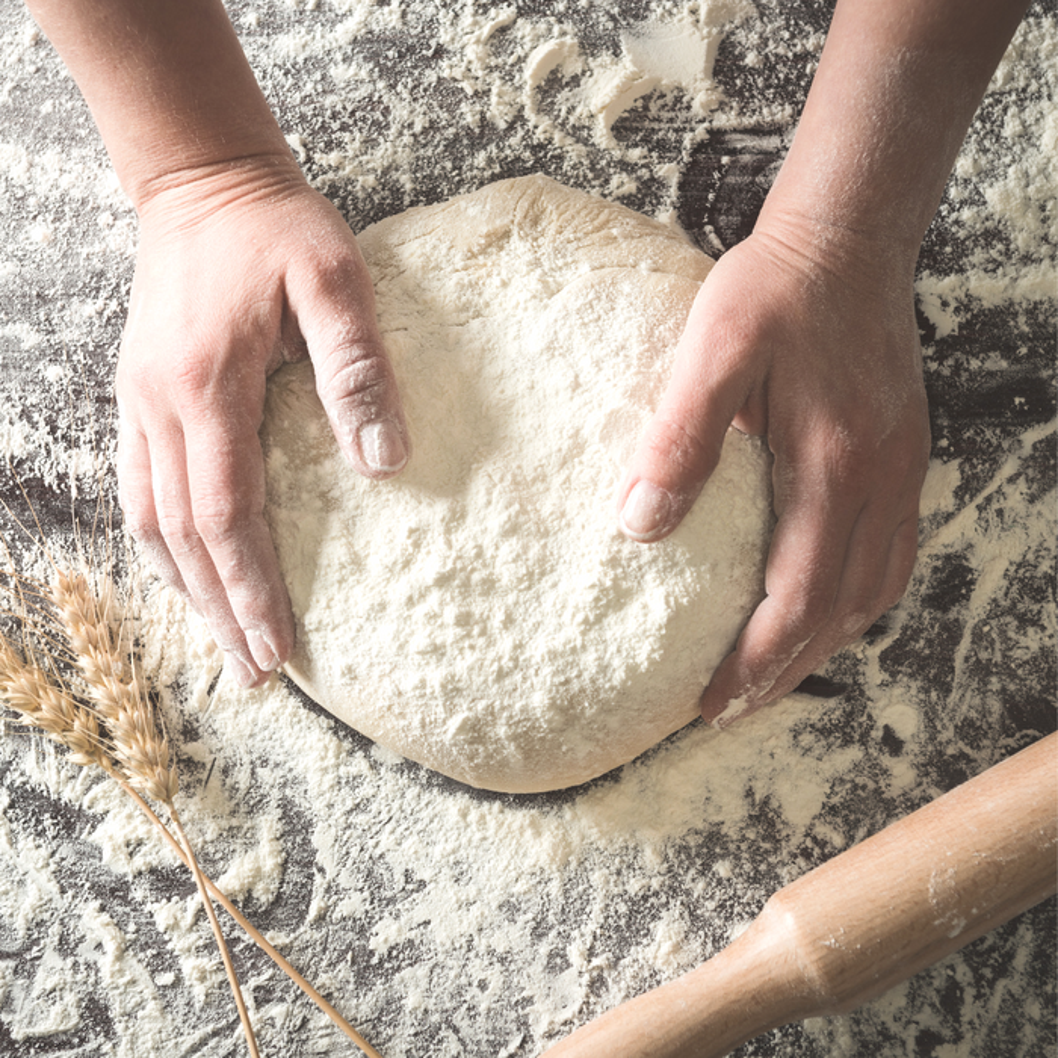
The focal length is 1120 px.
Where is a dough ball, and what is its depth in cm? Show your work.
Position in the image: (511, 499)
Edges: (498, 789), (529, 177)
Size in the image = √((529 − 498)² + (789 − 177)²) = 613 px
Real size ≈ 20.5 cm
Depth = focal length × real size / size in the image = 1120 × 20.5 / 613 = 37.5 cm
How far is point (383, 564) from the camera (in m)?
0.371
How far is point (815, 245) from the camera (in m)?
0.368
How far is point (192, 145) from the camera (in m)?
0.394
